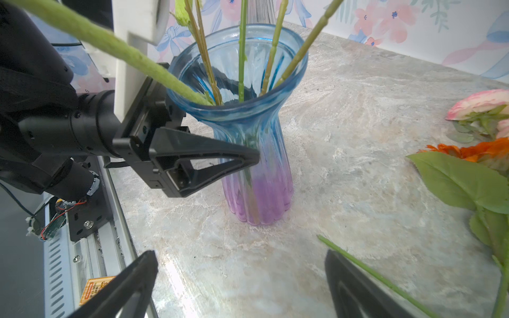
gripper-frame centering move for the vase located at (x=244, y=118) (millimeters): right: 4, then up: 57
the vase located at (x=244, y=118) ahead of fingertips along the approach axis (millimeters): 53
